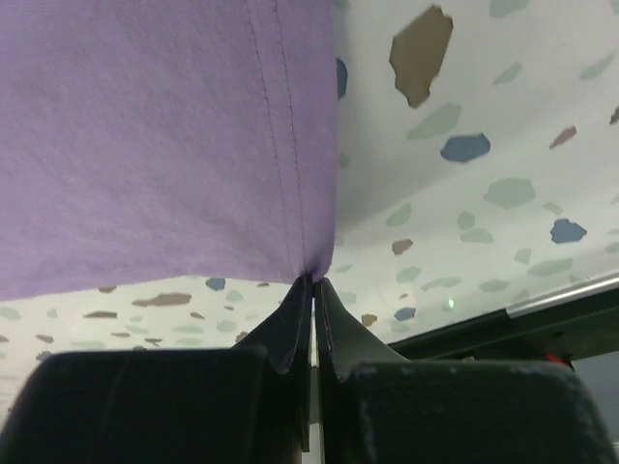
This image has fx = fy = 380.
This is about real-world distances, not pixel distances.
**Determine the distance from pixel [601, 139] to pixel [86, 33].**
151mm.

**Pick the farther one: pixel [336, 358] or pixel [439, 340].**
Pixel [439, 340].

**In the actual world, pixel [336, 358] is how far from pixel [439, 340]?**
186mm.

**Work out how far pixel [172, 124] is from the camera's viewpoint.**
110mm.

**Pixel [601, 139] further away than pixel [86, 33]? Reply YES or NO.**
YES.

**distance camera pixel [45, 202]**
132mm.

